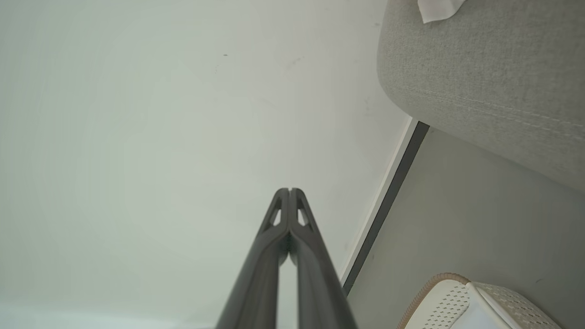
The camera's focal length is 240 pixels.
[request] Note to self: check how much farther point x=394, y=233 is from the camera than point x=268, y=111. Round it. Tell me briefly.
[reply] About 14 centimeters further away.
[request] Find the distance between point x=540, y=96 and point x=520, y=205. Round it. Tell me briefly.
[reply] About 41 centimeters apart.
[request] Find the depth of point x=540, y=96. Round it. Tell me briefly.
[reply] 15 centimeters or so.
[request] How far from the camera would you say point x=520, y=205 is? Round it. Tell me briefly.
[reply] Depth: 42 centimeters.
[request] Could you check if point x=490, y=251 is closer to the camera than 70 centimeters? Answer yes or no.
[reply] yes
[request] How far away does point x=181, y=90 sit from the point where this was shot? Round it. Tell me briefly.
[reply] That's 59 centimeters.
